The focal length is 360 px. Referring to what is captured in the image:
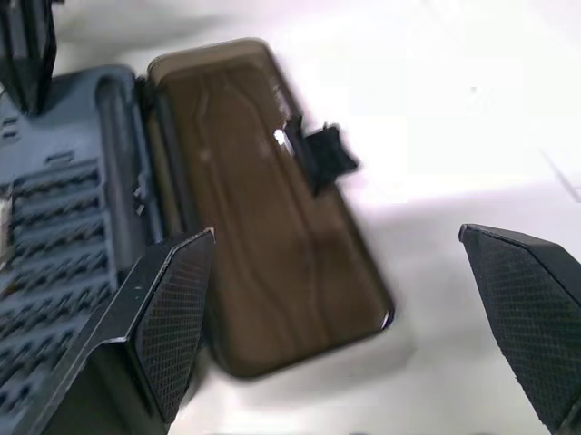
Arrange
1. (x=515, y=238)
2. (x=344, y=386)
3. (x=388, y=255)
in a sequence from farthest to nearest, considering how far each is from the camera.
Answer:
(x=388, y=255)
(x=344, y=386)
(x=515, y=238)

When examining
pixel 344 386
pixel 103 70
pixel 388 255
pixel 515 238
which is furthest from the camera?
pixel 103 70

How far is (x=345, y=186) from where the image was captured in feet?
0.648

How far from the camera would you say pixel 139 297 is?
64 mm

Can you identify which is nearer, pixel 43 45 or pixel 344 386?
pixel 344 386

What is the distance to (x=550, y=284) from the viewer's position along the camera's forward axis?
6.6cm

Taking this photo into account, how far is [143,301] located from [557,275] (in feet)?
0.249

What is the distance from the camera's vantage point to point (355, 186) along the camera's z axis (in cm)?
19.8

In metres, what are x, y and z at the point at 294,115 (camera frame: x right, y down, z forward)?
(0.005, -0.063, 0.221)

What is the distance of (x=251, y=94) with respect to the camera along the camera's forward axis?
0.229 m

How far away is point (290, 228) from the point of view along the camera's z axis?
179 millimetres

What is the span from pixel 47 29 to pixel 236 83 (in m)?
0.107

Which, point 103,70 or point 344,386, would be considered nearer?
point 344,386

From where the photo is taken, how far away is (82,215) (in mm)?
173

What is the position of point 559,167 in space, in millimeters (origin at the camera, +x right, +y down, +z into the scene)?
(165, -31, 213)

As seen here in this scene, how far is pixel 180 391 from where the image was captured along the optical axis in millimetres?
73

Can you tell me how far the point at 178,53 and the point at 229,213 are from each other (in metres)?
0.138

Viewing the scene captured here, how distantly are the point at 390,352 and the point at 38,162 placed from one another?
0.199 meters

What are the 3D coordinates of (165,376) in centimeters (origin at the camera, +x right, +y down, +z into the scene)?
(-2.3, 3.0, 6.7)

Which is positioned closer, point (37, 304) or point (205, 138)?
point (37, 304)

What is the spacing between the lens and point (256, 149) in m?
0.206

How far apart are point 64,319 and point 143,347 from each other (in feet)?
0.373

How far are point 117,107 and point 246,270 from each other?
0.410 ft
